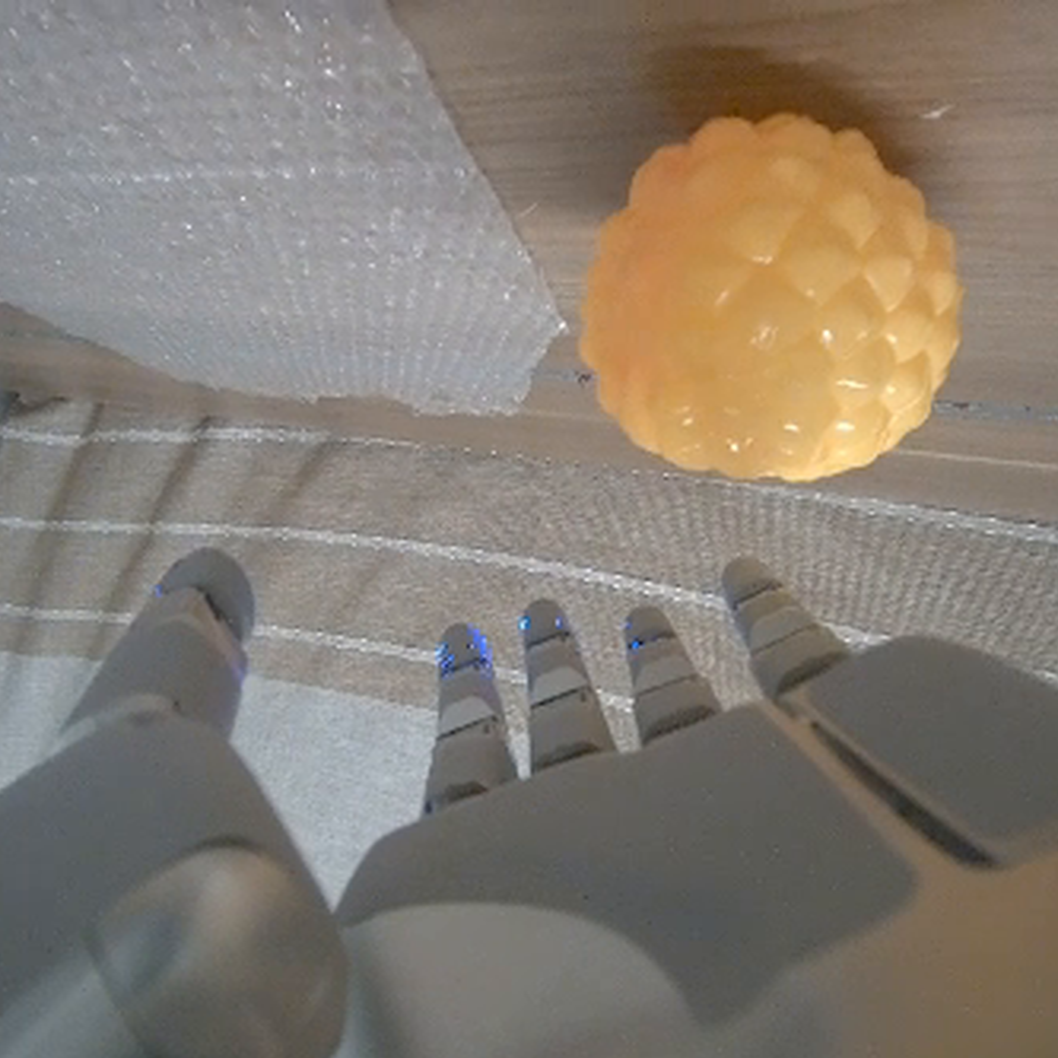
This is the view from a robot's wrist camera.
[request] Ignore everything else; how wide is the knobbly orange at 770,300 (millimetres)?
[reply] 98 millimetres
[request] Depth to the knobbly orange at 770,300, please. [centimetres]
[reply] 15.9 centimetres
